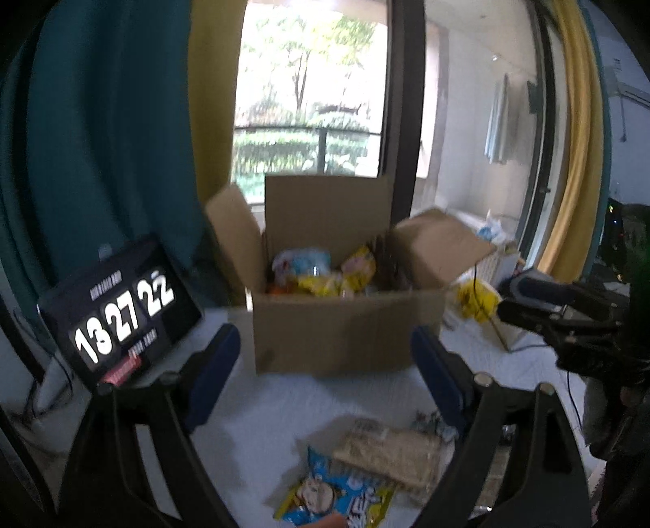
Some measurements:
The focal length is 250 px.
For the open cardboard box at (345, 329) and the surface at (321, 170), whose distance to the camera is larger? surface at (321, 170)
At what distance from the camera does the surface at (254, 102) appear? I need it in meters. 1.482
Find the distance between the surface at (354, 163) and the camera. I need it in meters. 1.982
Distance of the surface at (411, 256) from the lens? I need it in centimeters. 43.2
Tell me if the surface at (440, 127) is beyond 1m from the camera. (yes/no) Yes.
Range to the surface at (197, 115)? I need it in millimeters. 264
